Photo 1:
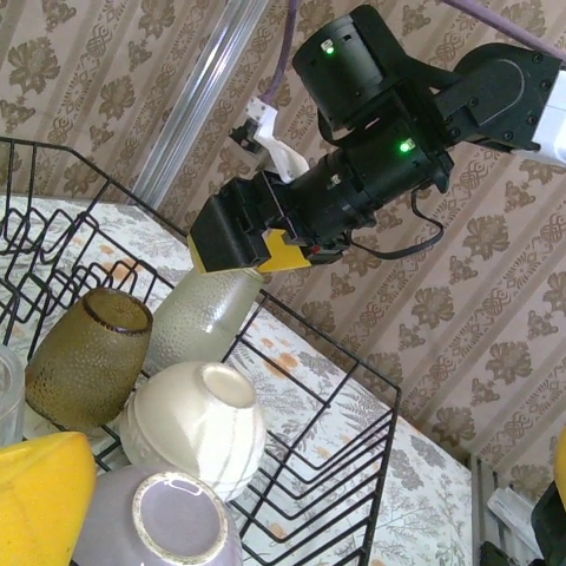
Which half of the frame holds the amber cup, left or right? left
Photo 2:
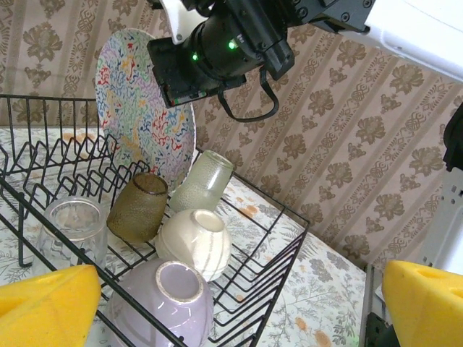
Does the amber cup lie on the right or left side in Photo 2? left
